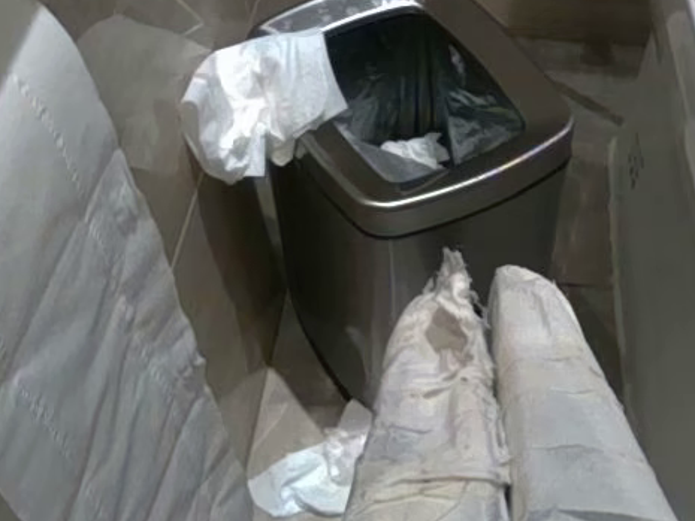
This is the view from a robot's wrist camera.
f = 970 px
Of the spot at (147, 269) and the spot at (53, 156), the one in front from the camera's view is the spot at (53, 156).
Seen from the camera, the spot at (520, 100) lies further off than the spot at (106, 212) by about 16.3 in.
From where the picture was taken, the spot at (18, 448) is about 9.4 in away.
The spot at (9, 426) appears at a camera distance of 9.2 in.
